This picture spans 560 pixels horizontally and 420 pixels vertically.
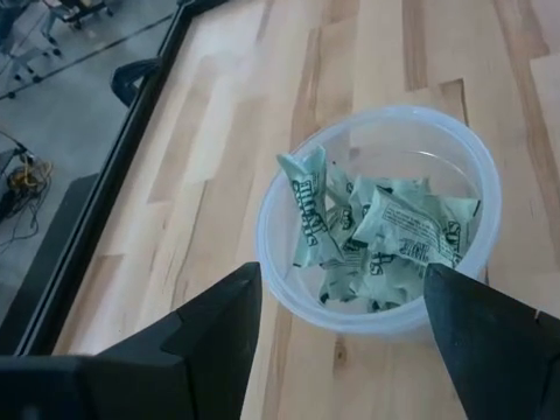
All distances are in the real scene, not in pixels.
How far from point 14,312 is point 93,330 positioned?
2.085 meters

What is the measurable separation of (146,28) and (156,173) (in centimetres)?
330.4

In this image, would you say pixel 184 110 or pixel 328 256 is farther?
pixel 184 110

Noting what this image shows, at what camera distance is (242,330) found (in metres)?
0.084

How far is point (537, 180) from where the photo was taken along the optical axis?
20.6 cm

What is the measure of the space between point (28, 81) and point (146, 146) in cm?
420.1

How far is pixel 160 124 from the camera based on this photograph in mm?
460

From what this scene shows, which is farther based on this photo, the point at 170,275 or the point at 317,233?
the point at 170,275

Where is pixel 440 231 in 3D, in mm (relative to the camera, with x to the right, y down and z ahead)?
(67, 9, 154)

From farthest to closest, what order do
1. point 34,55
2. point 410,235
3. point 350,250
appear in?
1. point 34,55
2. point 350,250
3. point 410,235

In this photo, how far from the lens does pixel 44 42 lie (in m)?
3.691

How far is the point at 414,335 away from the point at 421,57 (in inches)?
8.76

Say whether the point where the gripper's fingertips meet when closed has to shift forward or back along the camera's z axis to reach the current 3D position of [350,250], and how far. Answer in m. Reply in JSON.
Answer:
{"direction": "forward", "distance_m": 0.067}

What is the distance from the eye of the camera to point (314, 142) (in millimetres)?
190

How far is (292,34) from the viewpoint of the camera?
1.368 ft

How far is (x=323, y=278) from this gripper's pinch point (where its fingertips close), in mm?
77

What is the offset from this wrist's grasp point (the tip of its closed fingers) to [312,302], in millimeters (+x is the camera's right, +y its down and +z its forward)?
(-6, 17, 43)

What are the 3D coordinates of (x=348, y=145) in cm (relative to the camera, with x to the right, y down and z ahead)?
(3.5, -3.2, 18.8)

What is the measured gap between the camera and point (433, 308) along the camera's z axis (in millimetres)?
96

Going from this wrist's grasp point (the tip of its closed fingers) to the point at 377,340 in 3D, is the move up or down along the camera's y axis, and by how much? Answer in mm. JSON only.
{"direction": "down", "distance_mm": 54}

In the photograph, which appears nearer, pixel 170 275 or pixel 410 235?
pixel 410 235

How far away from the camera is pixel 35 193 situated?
8.553 ft

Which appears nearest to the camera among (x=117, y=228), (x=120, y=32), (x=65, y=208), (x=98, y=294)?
(x=98, y=294)

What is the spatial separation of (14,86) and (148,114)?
4216 mm

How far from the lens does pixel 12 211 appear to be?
263.1cm

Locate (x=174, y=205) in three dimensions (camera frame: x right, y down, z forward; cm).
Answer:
(-9.9, -0.4, 36.7)

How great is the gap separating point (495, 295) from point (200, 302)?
0.210 ft
